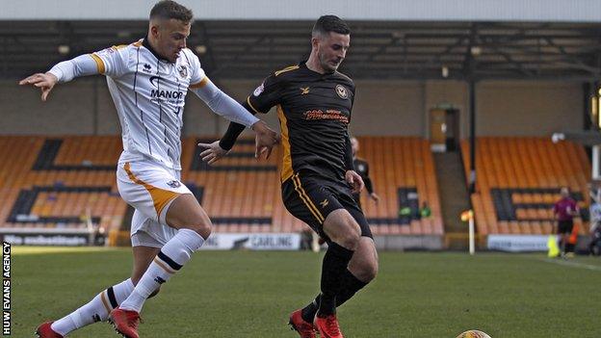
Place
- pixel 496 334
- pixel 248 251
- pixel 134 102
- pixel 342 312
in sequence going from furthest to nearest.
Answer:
pixel 248 251 > pixel 342 312 > pixel 496 334 > pixel 134 102

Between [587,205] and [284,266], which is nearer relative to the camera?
[284,266]

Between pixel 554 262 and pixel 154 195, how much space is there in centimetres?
3758

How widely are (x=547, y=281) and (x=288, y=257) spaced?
20.5 metres

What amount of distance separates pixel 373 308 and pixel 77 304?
3209mm

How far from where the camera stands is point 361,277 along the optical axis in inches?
635

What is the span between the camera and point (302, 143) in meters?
16.2

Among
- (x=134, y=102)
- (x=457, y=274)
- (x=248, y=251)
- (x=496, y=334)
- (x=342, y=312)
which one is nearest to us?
(x=134, y=102)

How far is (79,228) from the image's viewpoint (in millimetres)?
79437

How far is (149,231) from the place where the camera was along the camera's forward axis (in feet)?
50.3

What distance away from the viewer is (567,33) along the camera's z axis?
7862 cm

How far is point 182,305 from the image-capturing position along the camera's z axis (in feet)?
77.8

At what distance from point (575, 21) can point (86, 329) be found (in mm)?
53399

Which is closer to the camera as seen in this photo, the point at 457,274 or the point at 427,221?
the point at 457,274

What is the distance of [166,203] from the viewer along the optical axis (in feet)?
47.7

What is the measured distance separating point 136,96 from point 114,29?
6325 cm

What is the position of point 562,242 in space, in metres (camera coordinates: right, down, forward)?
(7.45, 2.08, 61.97)

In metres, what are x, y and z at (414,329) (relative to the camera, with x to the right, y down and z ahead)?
(0.99, 1.40, 18.97)

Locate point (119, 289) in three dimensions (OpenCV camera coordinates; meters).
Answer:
(-1.24, 0.83, 15.03)

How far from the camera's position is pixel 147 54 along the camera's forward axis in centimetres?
1523

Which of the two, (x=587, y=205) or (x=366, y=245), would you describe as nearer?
(x=366, y=245)

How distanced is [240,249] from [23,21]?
1056 cm

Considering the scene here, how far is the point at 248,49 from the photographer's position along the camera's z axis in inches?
3076
